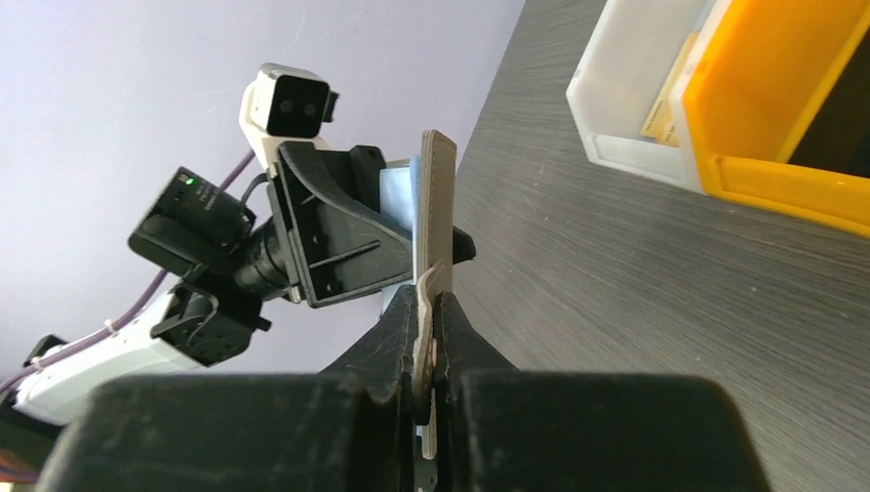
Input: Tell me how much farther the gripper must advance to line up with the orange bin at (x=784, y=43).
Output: About 15.3 centimetres along the axis.
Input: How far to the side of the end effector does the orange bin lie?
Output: 18.9 centimetres right or so.
